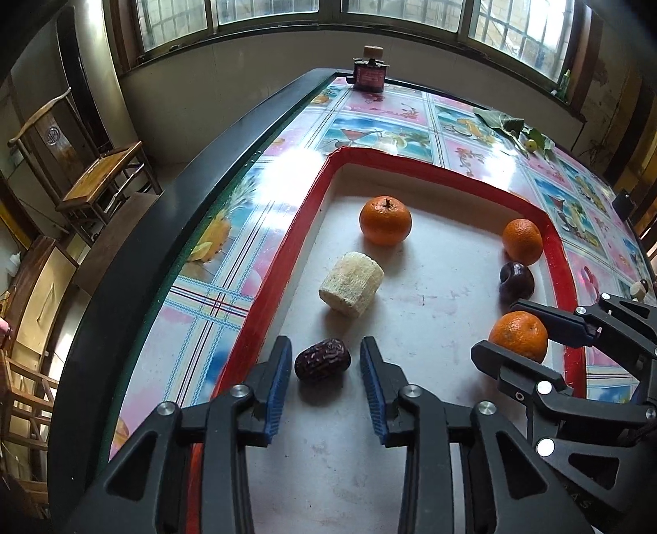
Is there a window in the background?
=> Yes, there are windows along the wall at the back.
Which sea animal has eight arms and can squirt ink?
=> An octopus has eight arms and can squirt ink.
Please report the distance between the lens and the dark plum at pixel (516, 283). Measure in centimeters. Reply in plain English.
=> From the lens, the dark plum at pixel (516, 283) is about 13.0 centimetres away.
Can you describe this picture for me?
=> Black gripper jaws reach over a white tray with a red rim that holds small oranges, dark wrinkled date-like fruits and a pale chunk, on a table with a colourful patterned cover near some windows.
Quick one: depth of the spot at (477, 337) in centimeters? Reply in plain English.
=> Relative to the camera, the spot at (477, 337) sits at a depth of 13.4 centimetres.
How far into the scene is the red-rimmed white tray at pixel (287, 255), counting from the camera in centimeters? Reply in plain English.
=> The red-rimmed white tray at pixel (287, 255) is at a depth of 13.7 centimetres.
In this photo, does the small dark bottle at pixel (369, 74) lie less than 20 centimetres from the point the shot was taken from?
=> No
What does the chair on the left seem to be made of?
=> Wood
